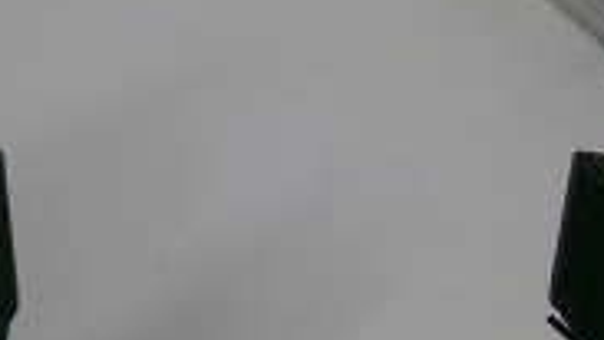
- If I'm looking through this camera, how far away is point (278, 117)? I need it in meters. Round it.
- It's roughly 0.25m from the lens.
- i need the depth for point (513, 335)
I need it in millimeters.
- 239mm or so.
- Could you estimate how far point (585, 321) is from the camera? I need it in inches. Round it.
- Depth: 4in.
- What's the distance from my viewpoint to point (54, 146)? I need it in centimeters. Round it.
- It's about 21cm away.
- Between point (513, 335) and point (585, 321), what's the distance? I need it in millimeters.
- Somewhere around 148mm.
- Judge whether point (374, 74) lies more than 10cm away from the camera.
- Yes
